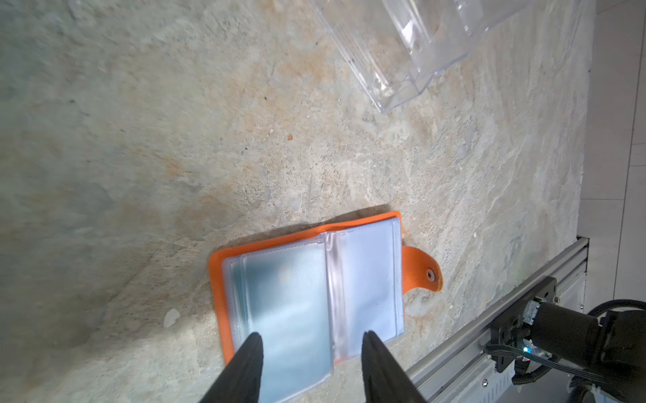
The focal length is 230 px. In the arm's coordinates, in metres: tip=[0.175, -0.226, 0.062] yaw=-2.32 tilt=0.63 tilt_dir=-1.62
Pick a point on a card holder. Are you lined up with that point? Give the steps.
Card holder: at (315, 279)
Where the gripper would land if lowered straight down: (272, 301)
Offset right in the image ≈ 0.028 m
Offset up in the image ≈ 0.008 m
Image right, in the arm's axes = (cos(yaw), sin(yaw)) = (cos(-2.32), sin(-2.32)) = (-0.681, -0.732)
Image up, in the arm's axes = (-sin(yaw), cos(yaw)) = (0.732, -0.681)
Move = offset right × image right + offset up × image up = 0.028 × (-0.681, -0.732) + 0.008 × (0.732, -0.681) = (-0.013, -0.026) m
Target = tip + move = (0.175, -0.226) + (-0.013, -0.026) = (0.162, -0.252) m
Length of the move = √((-0.013)² + (-0.026)²) = 0.029 m
Lined up (within 0.02 m)? 0.029 ≥ 0.02, so no
